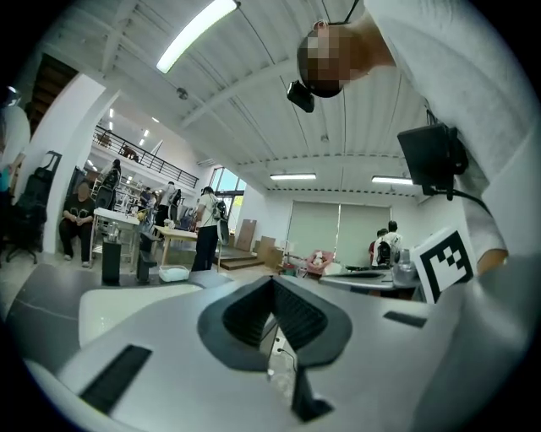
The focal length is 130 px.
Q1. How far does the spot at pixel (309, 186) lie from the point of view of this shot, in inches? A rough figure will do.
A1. 136 in

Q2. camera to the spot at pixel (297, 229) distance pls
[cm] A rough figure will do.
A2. 351 cm

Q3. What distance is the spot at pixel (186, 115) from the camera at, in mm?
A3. 1590 mm

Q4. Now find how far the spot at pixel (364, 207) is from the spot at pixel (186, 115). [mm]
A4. 4442 mm

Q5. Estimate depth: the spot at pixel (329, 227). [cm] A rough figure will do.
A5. 322 cm

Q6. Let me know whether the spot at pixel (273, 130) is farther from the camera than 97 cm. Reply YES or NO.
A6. YES

